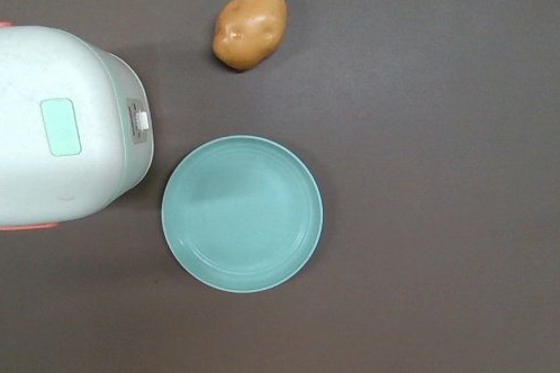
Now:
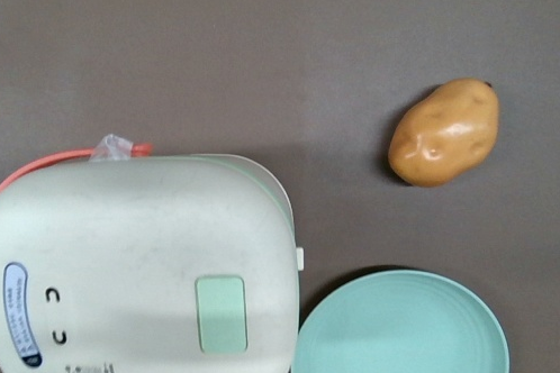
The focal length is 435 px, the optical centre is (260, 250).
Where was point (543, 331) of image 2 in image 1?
[350, 182]
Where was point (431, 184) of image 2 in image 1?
[242, 64]
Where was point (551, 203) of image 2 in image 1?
[342, 81]
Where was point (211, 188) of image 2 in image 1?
[44, 39]
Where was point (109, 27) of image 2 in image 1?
out of view
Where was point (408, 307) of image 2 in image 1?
[247, 168]
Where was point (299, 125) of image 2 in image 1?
[150, 28]
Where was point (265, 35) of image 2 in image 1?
out of view
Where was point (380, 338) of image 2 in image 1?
[230, 196]
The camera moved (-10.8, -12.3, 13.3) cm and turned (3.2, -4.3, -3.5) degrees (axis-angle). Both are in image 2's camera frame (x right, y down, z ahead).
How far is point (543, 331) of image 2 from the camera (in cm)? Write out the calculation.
In image 1: (350, 182)
Lens distortion: small
With the camera's turn undone = (350, 182) rotated by (-3.2, 4.3, 3.5) degrees = (387, 212)
Disparity in x = 387 - 543 = -156 px
Pixels from centre = 387 - 260 = 127 px
Depth = (focal length * move right - pixels from centre * move ahead) / disparity = (435 * (-10.8) - 127 * 13.3) / (-156) = (-4698 - 1689.1) / (-156) = -6387.1 / (-156) = 40.9 cm
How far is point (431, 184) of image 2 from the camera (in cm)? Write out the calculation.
In image 1: (242, 64)
Lens distortion: small
With the camera's turn undone = (242, 64) rotated by (-3.2, 4.3, 3.5) degrees = (285, 92)
Disparity in x = 285 - 431 = -146 px
Pixels from centre = 285 - 260 = 25 px
Depth = (focal length * move right - pixels from centre * move ahead) / disparity = (435 * (-10.8) - 25 * 13.3) / (-146) = (-4698 - 332.5) / (-146) = -5030.5 / (-146) = 34.5 cm
